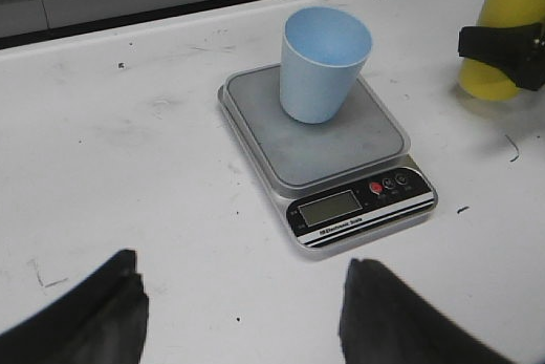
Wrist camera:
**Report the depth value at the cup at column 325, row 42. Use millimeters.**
458 mm or so.

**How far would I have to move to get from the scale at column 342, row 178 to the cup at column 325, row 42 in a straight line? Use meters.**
Roughly 0.121 m in a straight line.

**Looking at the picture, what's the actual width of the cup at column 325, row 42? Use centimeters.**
Around 6.8 cm across.

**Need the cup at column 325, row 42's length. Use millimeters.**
I'd put the cup at column 325, row 42 at 100 mm.

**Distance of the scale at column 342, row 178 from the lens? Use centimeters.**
That's 45.7 cm.

